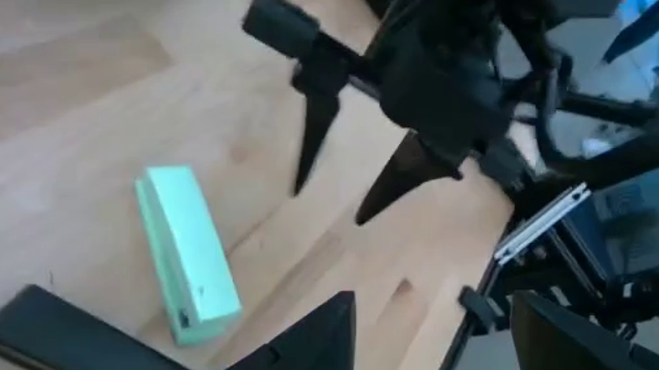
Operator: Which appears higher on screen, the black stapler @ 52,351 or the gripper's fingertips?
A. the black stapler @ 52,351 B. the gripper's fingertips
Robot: B
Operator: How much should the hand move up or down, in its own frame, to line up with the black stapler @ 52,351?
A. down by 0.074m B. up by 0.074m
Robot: A
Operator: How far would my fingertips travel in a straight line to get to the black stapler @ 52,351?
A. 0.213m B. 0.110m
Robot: A
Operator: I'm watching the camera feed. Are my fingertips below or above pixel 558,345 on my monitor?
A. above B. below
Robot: A
